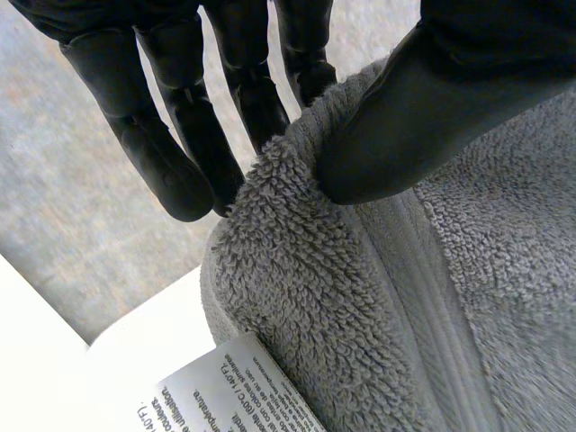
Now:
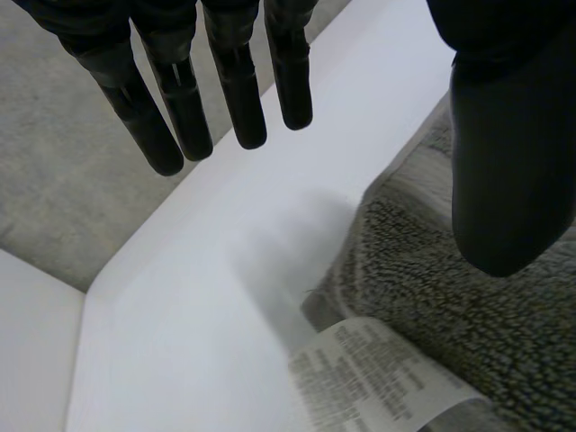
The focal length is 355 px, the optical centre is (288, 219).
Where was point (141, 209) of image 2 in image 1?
[157, 283]
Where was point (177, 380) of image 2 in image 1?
out of view
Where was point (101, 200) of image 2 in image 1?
[127, 270]
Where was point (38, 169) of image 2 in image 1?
[89, 237]
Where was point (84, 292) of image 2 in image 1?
[88, 344]
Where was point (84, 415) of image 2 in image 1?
out of view
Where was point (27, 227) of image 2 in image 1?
[64, 279]
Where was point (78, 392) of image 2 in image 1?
out of view
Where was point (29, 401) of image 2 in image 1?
out of view
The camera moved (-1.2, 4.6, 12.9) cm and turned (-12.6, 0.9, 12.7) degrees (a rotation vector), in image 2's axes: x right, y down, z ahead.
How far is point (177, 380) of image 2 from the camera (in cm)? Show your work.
Match in image 1: out of view, so can't triangulate
Depth: about 25.4 cm
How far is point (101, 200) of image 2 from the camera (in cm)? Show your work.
Match in image 1: (127, 270)
Lens distortion: small
Corrected for the turn = (127, 270) rotated by (12.6, -0.9, -12.7) degrees = (130, 227)
Shift in x = 130 - 101 = 29 px
Pixels from centre = 130 - 288 = -158 px
Depth = (focal length * move right - pixels from centre * move ahead) / shift = (355 * (-1.2) - (-158) * 12.9) / 29 = (-426 - (-2038.2)) / 29 = 1612.2 / 29 = 55.6 cm
